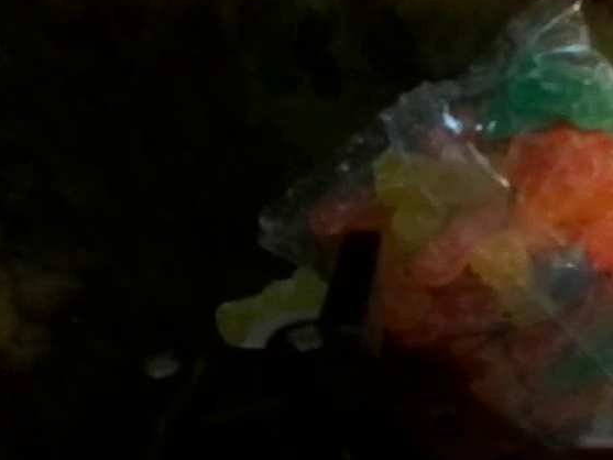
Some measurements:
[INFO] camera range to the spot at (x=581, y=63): 15.1 cm
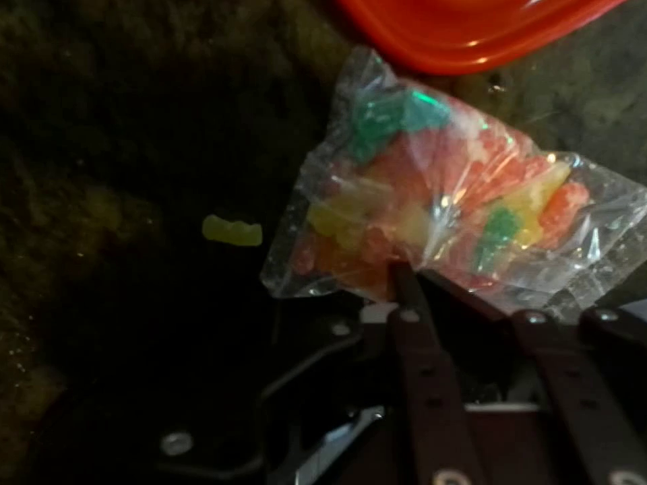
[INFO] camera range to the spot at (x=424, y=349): 10.6 cm
